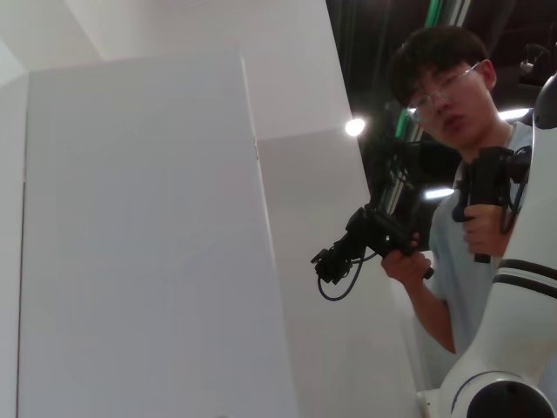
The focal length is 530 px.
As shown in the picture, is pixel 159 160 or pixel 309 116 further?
pixel 309 116

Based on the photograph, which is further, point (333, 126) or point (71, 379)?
point (333, 126)

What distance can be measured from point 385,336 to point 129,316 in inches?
48.75

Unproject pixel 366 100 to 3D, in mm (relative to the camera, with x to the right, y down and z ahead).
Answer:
(961, -1138, 5433)

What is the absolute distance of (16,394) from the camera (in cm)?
76.6

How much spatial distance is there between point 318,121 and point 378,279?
2.325 feet

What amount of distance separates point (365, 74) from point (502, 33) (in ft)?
4.320

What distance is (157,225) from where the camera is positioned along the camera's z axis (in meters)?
0.867

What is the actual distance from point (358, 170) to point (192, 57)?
123.7 cm

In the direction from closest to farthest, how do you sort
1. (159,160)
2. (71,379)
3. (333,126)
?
(71,379) → (159,160) → (333,126)

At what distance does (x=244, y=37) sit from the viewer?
2408 millimetres

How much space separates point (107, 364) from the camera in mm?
788

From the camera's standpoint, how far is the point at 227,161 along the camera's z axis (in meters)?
0.906

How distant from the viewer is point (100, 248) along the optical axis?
85.5 cm

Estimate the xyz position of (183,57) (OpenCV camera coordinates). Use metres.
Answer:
(-0.164, -0.283, 0.974)

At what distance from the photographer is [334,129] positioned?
218.9cm

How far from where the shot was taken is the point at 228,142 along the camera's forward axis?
3.010ft
